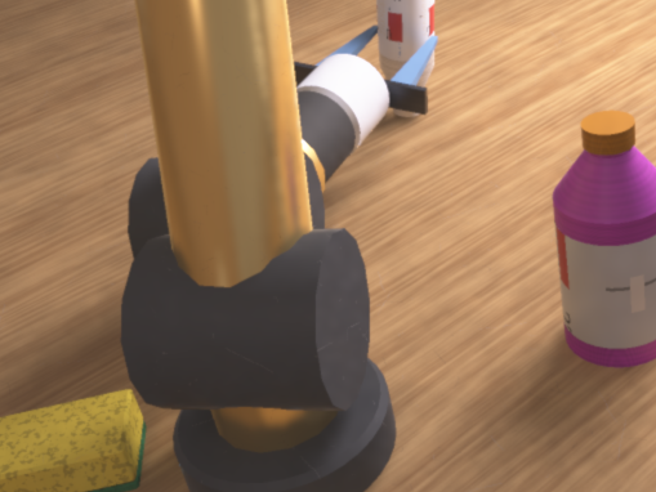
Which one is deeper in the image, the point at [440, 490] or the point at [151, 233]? point at [151, 233]
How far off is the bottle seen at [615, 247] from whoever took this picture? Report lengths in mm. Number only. 534
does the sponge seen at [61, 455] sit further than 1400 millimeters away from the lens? no
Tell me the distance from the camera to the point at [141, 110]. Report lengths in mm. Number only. 1085
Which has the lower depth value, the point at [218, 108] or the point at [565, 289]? point at [218, 108]
